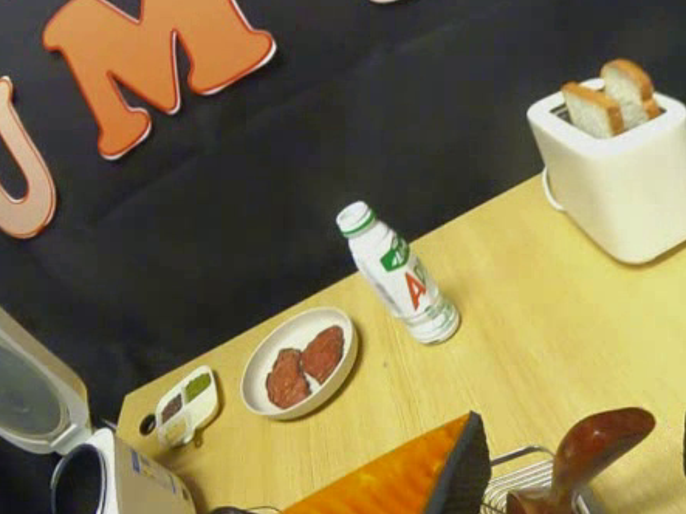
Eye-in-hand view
1. What's the camera's distance to the small dish at column 186, row 401?
1. 14.5 inches
2. 30.6 inches
2
2. Find the depth of the point at column 522, row 78.
1. 39.4 inches
2. 27.8 inches
2
3. Compute the depth of the point at column 579, row 325 in camera coordinates.
1. 46.4 inches
2. 28.2 inches
3. 17.1 inches
4. 10.4 inches
3
4. Guess how far the white toaster at column 623, row 169 is from the lens.
1. 14.5 inches
2. 21.4 inches
1
5. Range to the small bottle at column 398, row 273?
1. 35.6 inches
2. 64.1 inches
3. 11.0 inches
4. 19.8 inches
4
6. For my depth test, please say which of the point at column 259, row 85 and the point at column 598, row 322 is the farther object.
1. the point at column 598, row 322
2. the point at column 259, row 85
2
7. Give the depth of the point at column 383, row 497 relative to the camera.
1. 7.2 inches
2. 2.5 inches
3. 4.2 inches
4. 12.4 inches
3
8. Answer this for the image: the point at column 457, row 394 closer to the camera than the point at column 353, row 11?
1. Yes
2. No
1
